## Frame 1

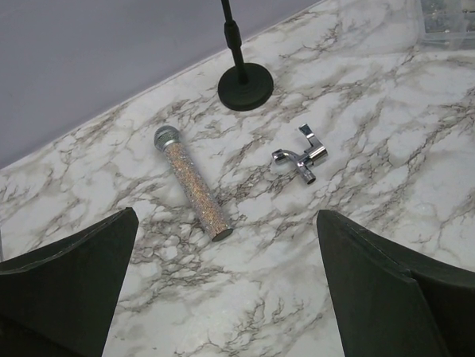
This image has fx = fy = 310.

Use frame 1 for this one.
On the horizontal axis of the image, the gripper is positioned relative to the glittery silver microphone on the right.
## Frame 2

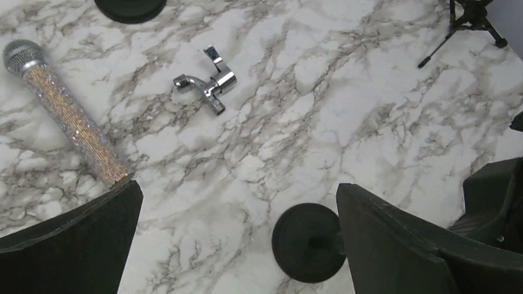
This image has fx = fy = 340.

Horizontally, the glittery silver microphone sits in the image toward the left.
